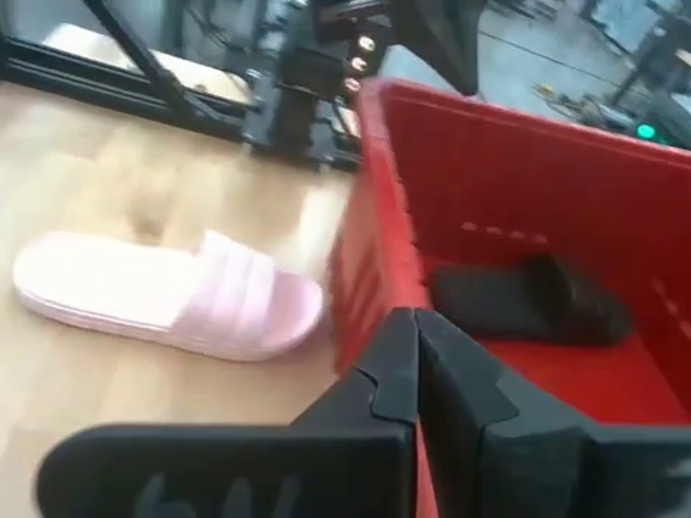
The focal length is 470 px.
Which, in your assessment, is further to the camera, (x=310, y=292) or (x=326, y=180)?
(x=326, y=180)

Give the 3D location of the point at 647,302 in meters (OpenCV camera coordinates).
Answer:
(0.387, 0.056, 0.578)

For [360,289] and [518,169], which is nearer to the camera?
[360,289]

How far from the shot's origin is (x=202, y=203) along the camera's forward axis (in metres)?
0.54

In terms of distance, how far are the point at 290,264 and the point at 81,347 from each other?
21.4 centimetres

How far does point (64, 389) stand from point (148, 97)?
40.0 centimetres

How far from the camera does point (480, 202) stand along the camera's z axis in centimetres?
51.6

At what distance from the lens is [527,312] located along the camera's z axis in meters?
0.51

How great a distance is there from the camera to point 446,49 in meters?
0.32

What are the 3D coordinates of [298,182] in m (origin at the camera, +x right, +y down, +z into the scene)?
(-0.061, -0.102, 0.626)

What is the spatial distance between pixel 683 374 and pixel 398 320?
0.58 meters

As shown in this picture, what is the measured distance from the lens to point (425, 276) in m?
0.53

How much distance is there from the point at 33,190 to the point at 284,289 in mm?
268

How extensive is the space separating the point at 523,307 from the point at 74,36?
69.6 centimetres

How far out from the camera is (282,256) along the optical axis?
1.717 feet

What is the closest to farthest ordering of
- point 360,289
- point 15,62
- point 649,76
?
point 360,289 < point 15,62 < point 649,76

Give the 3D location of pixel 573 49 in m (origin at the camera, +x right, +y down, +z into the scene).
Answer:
(2.345, -2.153, 4.666)

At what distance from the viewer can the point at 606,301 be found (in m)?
0.53

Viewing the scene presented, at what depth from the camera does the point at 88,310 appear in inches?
15.23

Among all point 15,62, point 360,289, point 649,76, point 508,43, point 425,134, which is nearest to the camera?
point 360,289

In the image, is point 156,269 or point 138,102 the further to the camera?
point 138,102

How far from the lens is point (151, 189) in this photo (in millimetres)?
528
